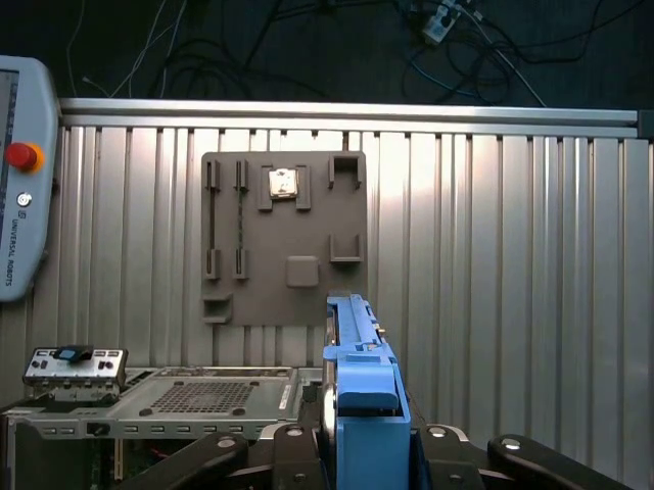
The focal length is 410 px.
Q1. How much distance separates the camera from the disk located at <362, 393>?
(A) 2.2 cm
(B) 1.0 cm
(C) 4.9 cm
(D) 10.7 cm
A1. (D)

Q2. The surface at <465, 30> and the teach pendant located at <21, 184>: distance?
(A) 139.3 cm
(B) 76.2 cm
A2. (A)

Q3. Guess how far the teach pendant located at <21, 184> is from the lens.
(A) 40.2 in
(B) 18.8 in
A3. (B)

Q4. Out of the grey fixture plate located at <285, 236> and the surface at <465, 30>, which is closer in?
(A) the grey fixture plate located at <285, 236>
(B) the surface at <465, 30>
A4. (A)

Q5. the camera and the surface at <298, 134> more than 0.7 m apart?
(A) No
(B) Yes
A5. (A)

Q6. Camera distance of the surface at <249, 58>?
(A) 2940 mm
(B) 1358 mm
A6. (B)

